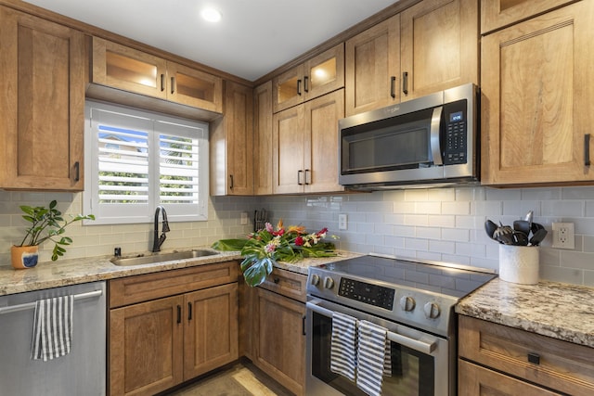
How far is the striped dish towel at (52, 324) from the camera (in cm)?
154.6
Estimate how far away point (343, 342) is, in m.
1.542
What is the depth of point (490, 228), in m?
1.543
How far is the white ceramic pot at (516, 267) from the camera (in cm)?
144.2
